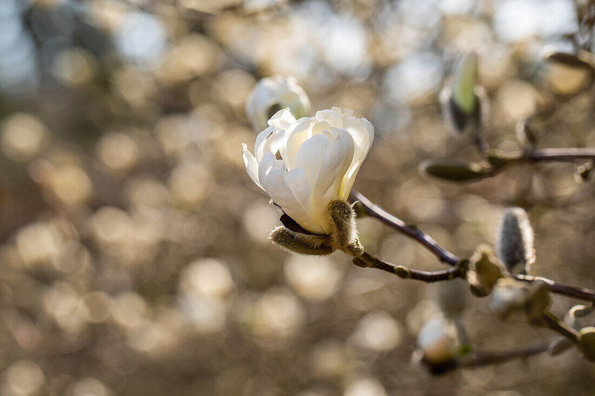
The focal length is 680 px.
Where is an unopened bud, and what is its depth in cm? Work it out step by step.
Pixel: (464, 96)
Endpoints: (463, 133), (465, 53)
Size in pixels = sqrt((465 - 463)^2 + (133 - 53)^2) = 80 px
Actual size: about 3.1 cm
Distance = focal length * actual size / size in pixels = 680 * 3.1 / 80 = 26.4 cm
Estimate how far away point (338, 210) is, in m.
0.190
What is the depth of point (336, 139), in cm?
19.1
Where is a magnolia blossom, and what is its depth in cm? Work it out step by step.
Pixel: (309, 161)
Endpoints: (271, 197), (365, 119)
Size in pixels = sqrt((365 - 271)^2 + (197 - 119)^2) = 122 px
Actual size: about 3.5 cm
Distance = focal length * actual size / size in pixels = 680 * 3.5 / 122 = 19.5 cm
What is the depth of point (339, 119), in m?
0.201
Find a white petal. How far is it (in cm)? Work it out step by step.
Pixel: (361, 149)
Endpoints: (346, 199), (364, 118)
Size in pixels = sqrt((364 - 346)^2 + (199 - 118)^2) = 83 px
Actual size: about 2.5 cm
Distance = focal length * actual size / size in pixels = 680 * 2.5 / 83 = 20.5 cm
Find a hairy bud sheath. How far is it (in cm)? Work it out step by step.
Pixel: (321, 242)
Endpoints: (269, 238), (356, 229)
Size in pixels = sqrt((356 - 269)^2 + (238 - 229)^2) = 87 px
Actual size: about 2.5 cm
Distance = focal length * actual size / size in pixels = 680 * 2.5 / 87 = 19.5 cm
